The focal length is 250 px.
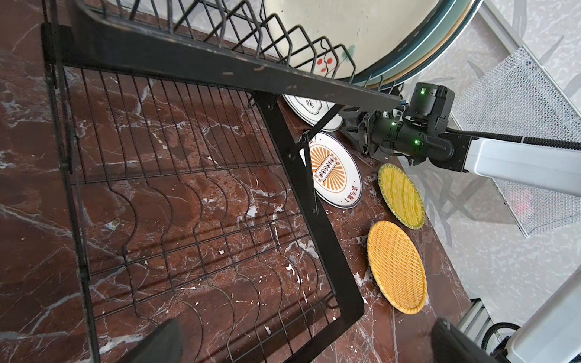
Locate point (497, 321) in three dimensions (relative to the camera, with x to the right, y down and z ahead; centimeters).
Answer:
(56.8, 36.1, 63.5)

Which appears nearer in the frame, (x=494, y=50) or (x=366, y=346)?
(x=366, y=346)

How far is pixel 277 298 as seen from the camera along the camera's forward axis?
0.350 meters

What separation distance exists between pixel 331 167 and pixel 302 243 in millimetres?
201

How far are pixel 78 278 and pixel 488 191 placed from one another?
84.0 cm

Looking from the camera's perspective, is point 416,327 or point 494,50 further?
point 494,50

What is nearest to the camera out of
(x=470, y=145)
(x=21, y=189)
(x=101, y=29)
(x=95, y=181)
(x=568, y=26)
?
(x=101, y=29)

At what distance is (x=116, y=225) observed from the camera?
29.0 cm

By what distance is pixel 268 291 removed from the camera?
13.67 inches

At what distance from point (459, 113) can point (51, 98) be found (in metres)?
0.783

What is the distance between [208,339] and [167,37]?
28.6cm

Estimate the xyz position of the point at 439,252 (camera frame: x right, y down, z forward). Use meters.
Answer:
(0.412, 0.185, 0.657)

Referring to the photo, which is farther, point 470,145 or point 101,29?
point 470,145

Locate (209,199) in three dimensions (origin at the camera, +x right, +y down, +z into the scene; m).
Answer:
(-0.114, 0.024, 0.364)

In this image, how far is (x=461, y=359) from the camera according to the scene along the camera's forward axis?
0.070 metres

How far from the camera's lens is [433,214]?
0.754 m

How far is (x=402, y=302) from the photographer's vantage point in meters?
0.462

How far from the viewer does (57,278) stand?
0.244 meters

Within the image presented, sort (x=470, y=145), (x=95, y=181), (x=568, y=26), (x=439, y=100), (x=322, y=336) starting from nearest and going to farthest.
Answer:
1. (x=95, y=181)
2. (x=322, y=336)
3. (x=470, y=145)
4. (x=439, y=100)
5. (x=568, y=26)

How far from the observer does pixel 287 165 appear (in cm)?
43.9

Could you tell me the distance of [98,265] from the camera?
0.265 m

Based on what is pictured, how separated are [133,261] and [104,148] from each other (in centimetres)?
13.6

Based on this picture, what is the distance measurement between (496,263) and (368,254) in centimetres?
44.5
